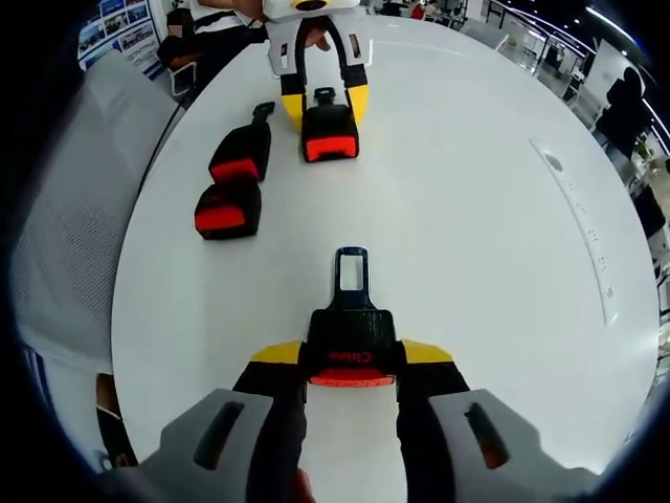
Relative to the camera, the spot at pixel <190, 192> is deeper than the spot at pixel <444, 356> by 11.0 cm.
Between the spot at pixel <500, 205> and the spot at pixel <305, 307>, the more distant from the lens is the spot at pixel <500, 205>.
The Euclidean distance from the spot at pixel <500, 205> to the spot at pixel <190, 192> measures 32.4 cm.
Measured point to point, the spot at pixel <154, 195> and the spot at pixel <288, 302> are 22.9 cm apart.
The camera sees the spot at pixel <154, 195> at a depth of 19.7 cm.
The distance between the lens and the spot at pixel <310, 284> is 15.2 cm.
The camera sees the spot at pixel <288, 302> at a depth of 14.7 cm.
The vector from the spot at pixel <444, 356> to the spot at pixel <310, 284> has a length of 9.9 cm.
